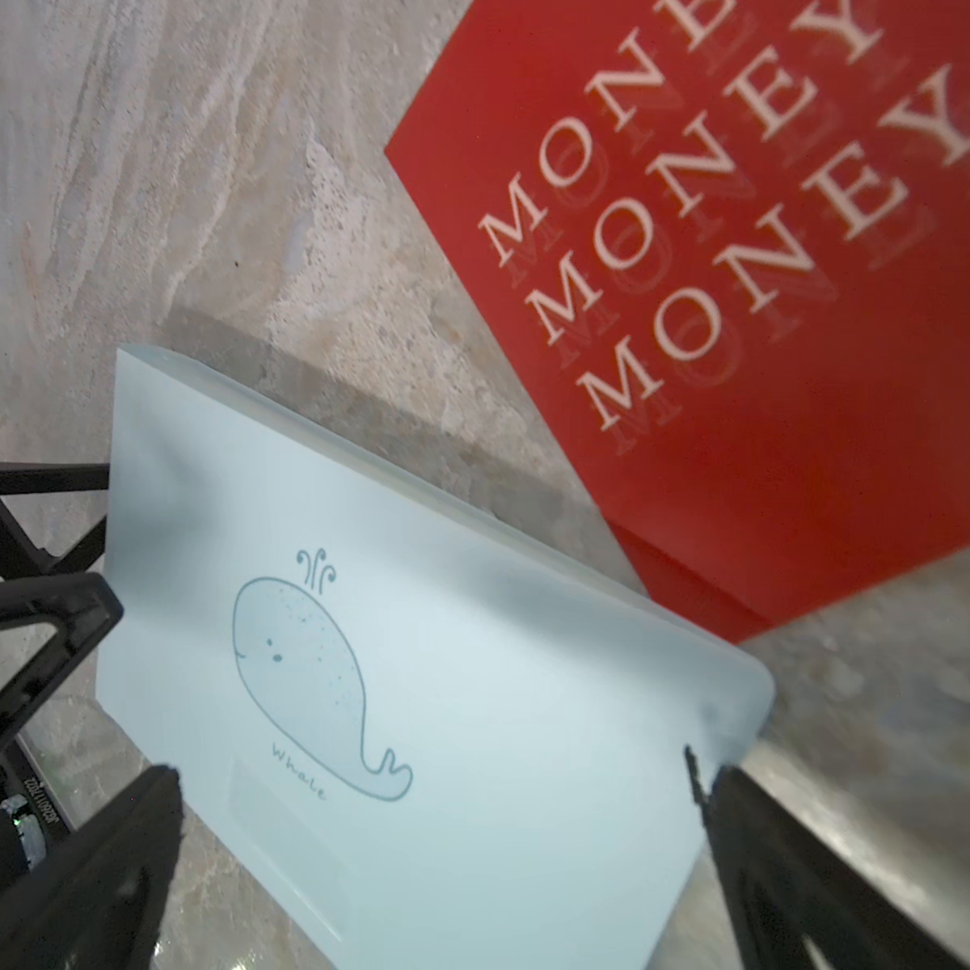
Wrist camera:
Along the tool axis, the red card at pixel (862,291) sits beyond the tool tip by 34 millimetres.
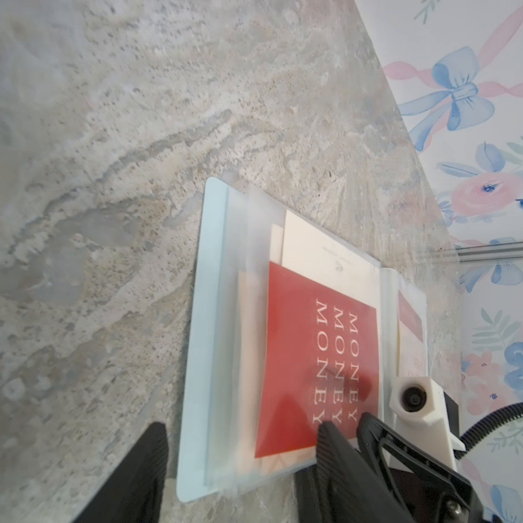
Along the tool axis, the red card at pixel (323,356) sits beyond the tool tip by 86 millimetres.
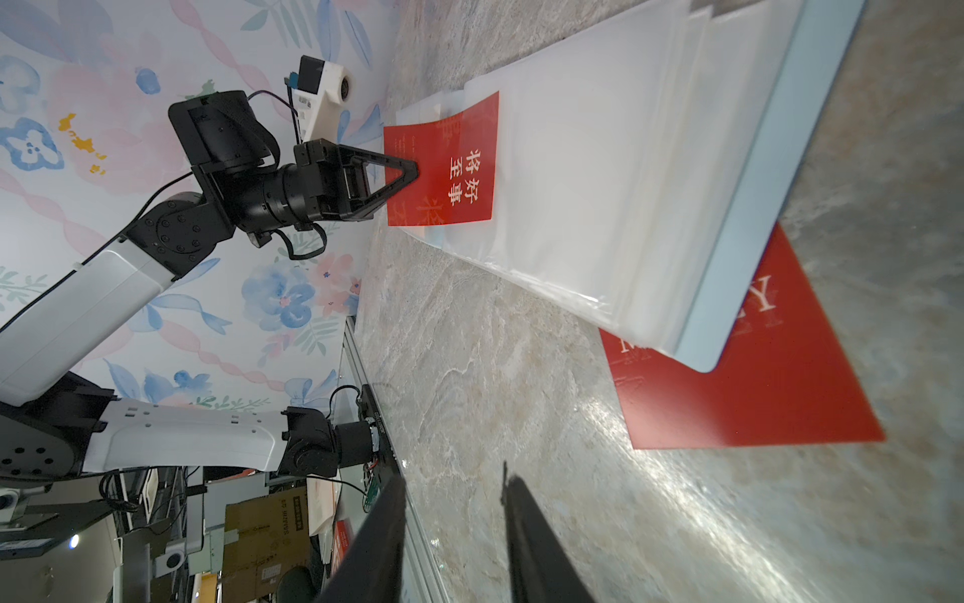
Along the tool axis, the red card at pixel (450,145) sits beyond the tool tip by 290 millimetres.
